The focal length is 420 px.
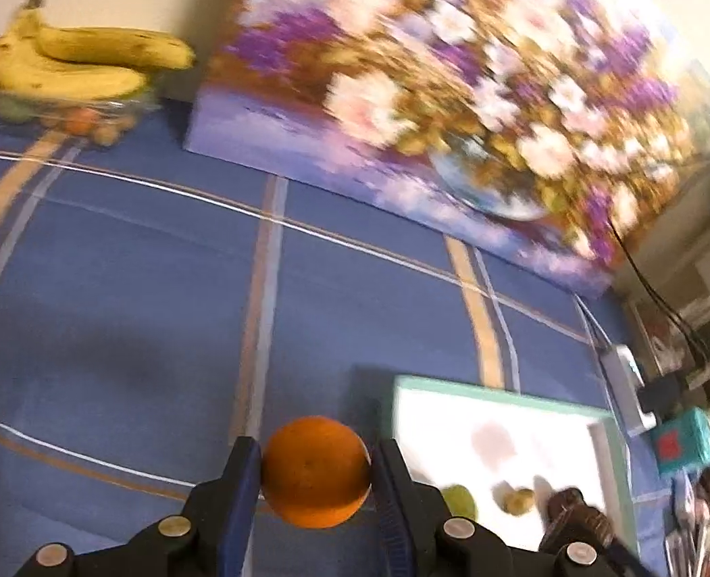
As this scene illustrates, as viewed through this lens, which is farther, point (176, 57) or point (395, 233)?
point (395, 233)

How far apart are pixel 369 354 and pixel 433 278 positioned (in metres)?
0.125

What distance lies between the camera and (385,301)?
0.344m

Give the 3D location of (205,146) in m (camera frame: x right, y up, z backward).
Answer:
(-0.136, 0.137, -0.356)

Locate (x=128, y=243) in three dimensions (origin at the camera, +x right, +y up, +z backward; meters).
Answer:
(-0.161, 0.036, -0.265)

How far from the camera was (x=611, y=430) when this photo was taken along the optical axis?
364 mm

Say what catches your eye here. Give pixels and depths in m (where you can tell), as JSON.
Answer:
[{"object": "white tray", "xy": [508, 403], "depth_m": 0.319}, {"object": "blue checked cloth", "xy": [68, 337], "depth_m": 0.206}, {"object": "glass bowl", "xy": [68, 110]}, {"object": "large flower painting", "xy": [440, 65], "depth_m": 0.339}]

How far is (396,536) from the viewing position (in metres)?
0.076

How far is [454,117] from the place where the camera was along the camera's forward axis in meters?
0.372

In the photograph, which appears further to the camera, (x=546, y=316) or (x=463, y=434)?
(x=546, y=316)

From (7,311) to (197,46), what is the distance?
12.68 inches

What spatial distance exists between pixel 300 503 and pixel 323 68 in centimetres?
33.9

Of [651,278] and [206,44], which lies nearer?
[206,44]

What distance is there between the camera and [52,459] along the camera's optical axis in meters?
0.163

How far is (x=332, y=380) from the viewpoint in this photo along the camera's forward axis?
0.905 ft

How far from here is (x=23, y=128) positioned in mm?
285

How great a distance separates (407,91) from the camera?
1.155 feet

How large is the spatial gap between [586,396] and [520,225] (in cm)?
21.2
